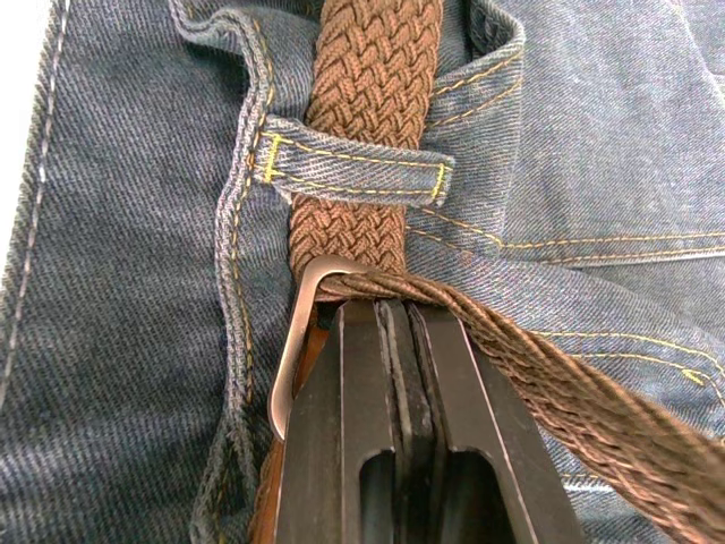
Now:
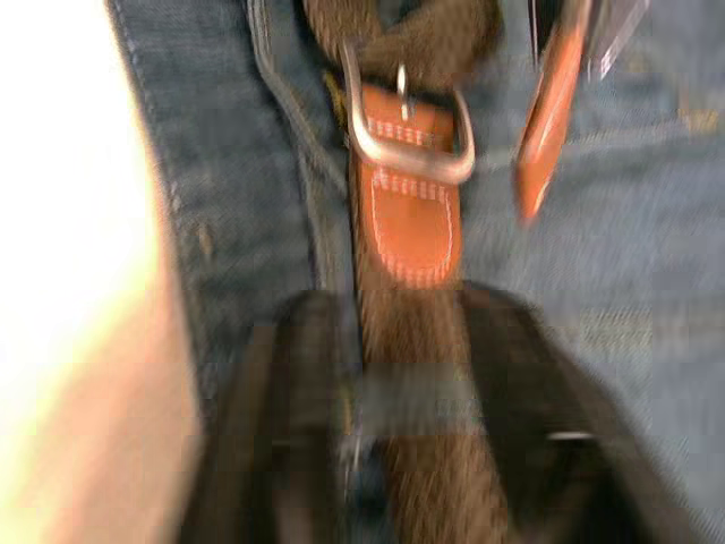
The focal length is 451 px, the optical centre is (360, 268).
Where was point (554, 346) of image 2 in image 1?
on the gripper
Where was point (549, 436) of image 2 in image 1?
on the gripper
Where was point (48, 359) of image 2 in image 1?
out of view
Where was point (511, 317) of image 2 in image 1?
on the gripper
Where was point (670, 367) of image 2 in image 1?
out of view
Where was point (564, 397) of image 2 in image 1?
on the gripper
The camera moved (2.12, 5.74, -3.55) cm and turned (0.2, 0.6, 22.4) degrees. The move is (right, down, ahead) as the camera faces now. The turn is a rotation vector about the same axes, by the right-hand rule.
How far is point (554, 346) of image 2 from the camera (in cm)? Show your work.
In image 1: it moves with the camera, so can't triangulate
Estimated depth ≈ 7.3 cm
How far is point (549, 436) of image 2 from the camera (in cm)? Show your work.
In image 1: it moves with the camera, so can't triangulate
Estimated depth ≈ 6.1 cm
